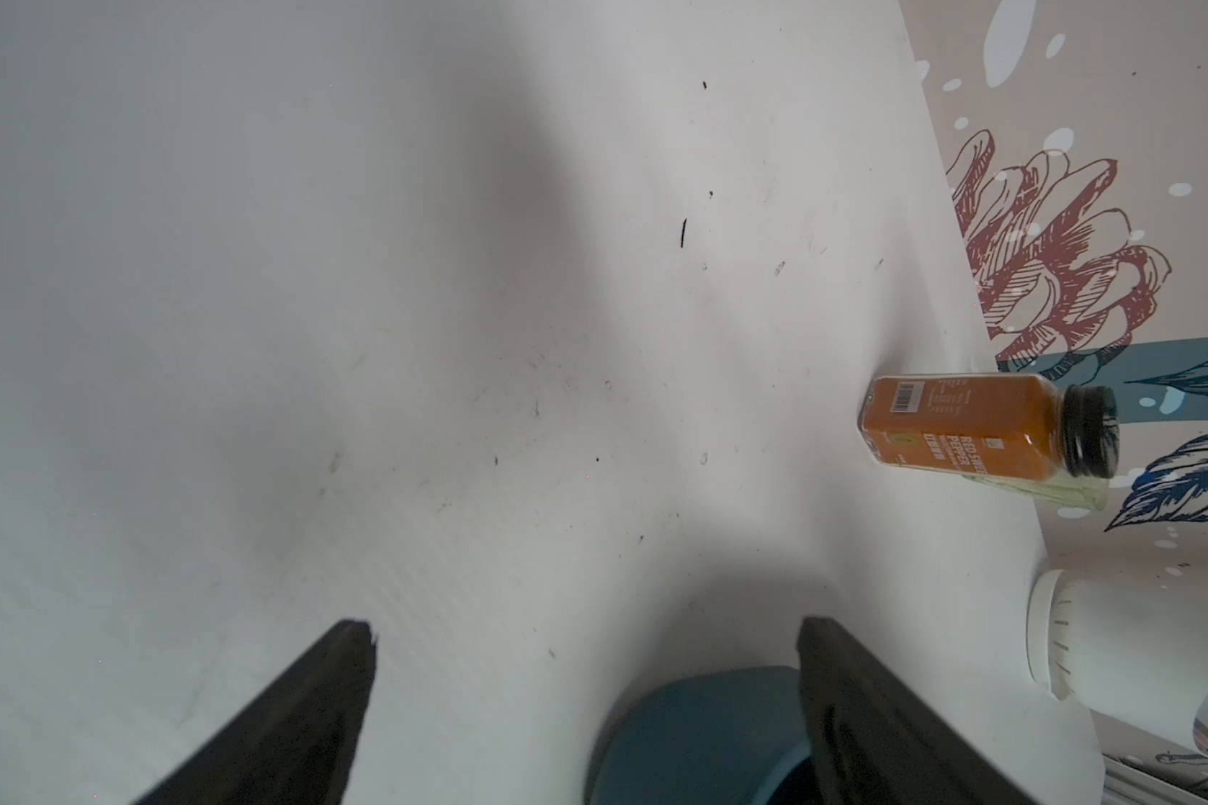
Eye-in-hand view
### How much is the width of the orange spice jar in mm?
About 52 mm.

